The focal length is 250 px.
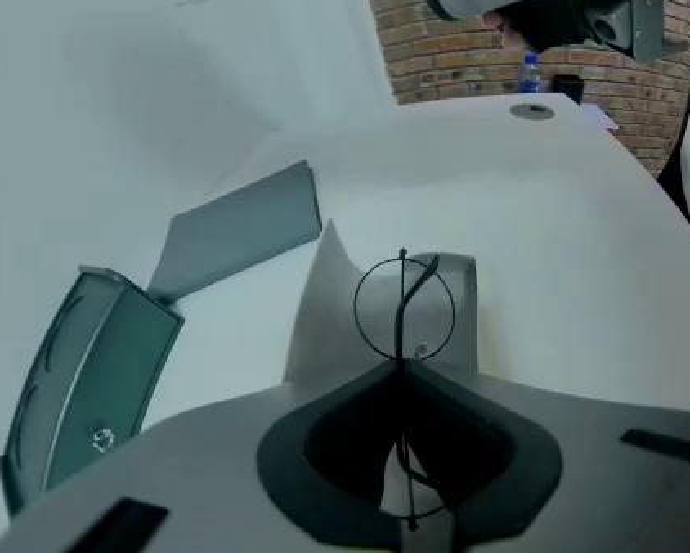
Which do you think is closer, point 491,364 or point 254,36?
point 491,364

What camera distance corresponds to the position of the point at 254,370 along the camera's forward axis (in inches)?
7.27

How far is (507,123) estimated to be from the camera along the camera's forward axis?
252 mm

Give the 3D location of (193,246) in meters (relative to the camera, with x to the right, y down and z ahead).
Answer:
(-0.189, -0.033, 0.296)

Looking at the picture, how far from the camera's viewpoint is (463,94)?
0.720 m

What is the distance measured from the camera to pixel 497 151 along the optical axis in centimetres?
22.5

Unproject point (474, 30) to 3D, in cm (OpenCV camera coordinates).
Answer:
(39.8, -83.4, 51.2)

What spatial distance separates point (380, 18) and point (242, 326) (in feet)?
3.280

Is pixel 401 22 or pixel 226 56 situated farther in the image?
pixel 401 22

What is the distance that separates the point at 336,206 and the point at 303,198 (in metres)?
0.040

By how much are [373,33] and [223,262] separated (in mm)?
913

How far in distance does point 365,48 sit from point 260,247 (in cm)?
76.5

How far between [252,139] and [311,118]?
0.275m

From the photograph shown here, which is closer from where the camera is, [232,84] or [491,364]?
[491,364]

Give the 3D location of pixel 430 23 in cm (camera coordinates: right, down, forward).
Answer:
(24.4, -85.1, 54.3)

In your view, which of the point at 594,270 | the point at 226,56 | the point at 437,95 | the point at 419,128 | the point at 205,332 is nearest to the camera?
the point at 594,270

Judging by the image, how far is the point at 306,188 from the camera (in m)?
0.280

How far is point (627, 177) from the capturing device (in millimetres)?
135

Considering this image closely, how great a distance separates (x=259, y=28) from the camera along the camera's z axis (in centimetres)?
41.3

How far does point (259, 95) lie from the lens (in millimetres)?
469

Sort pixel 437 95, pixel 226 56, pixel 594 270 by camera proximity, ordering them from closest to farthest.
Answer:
pixel 594 270, pixel 226 56, pixel 437 95

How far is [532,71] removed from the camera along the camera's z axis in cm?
49.8

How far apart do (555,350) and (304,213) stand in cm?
24.0
